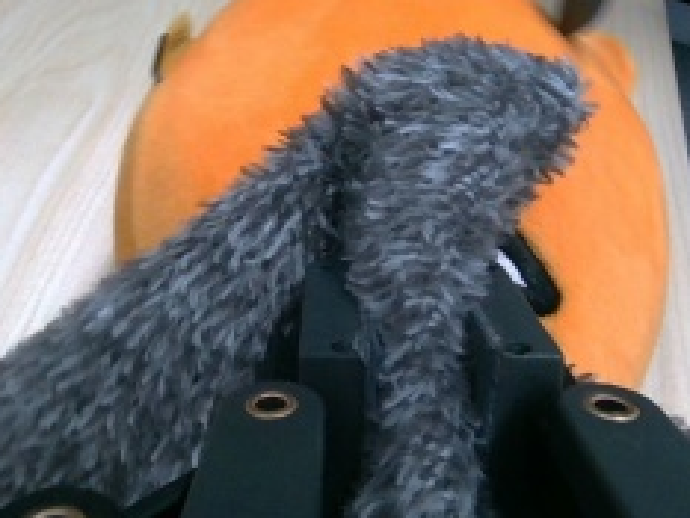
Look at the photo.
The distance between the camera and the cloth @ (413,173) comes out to 9.7 cm.
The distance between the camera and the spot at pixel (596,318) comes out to 11.7 cm.
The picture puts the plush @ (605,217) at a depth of 12.5 cm.
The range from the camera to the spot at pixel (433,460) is 7.5 cm.
